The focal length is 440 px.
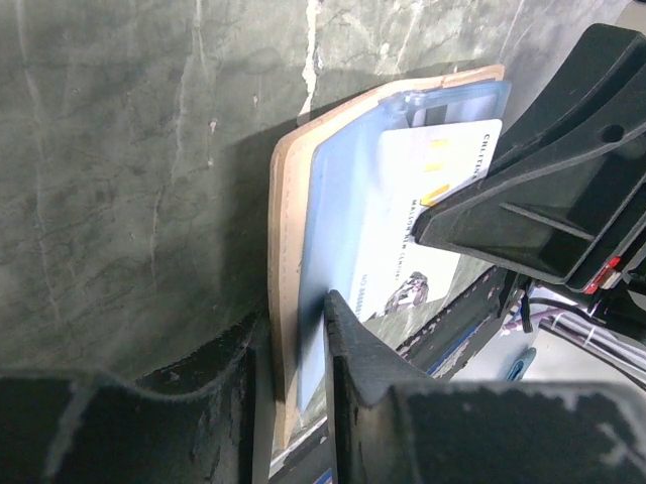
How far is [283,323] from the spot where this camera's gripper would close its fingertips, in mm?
23

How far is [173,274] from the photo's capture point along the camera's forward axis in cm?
11.4

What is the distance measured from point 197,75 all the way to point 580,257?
16.9 centimetres

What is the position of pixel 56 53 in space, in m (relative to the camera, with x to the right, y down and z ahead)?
(-0.046, -0.032, 0.074)

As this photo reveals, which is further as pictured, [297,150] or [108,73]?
[297,150]

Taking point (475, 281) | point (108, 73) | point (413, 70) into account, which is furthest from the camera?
point (475, 281)

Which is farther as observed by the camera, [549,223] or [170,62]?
[549,223]

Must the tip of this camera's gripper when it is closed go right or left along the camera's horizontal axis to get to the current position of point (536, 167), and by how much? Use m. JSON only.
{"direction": "right", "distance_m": 0.088}

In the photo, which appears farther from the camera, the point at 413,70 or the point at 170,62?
the point at 413,70

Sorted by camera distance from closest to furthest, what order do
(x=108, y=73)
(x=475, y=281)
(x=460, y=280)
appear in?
(x=108, y=73) → (x=460, y=280) → (x=475, y=281)

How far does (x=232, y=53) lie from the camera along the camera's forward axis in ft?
0.325

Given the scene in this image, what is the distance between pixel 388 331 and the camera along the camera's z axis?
0.245 m

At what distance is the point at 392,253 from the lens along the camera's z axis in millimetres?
176

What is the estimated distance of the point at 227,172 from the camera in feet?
0.370

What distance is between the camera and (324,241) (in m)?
0.135

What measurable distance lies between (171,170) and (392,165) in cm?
7.8

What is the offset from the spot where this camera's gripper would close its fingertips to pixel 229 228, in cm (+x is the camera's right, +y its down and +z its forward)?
(-1.9, -2.2, -2.8)

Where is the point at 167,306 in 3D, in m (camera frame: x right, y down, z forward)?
(-0.042, 0.017, 0.117)

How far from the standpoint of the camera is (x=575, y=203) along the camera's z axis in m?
0.181

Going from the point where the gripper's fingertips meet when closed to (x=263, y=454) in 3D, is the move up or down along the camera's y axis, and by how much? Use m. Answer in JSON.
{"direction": "down", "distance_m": 0.035}

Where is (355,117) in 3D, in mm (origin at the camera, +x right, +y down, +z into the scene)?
(10, -37, 130)

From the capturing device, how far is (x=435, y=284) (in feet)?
0.729

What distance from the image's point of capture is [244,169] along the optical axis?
0.382 feet

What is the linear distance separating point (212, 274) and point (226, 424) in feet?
0.208

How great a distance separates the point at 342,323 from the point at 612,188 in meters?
0.135

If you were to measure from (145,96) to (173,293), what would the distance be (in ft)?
0.171

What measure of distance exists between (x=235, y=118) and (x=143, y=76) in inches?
1.00
